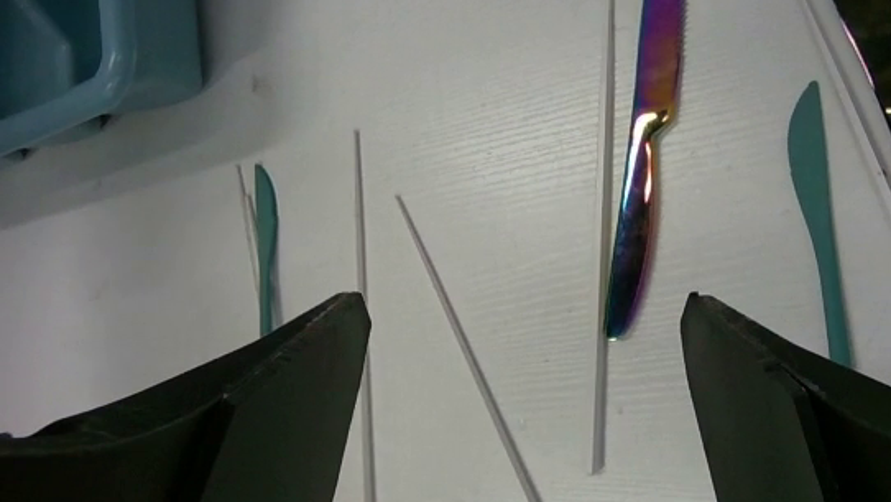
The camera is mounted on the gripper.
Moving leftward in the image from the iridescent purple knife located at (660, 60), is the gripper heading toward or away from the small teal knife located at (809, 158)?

Away from

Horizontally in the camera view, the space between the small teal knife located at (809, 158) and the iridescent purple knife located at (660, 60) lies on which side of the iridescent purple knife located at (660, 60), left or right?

Right

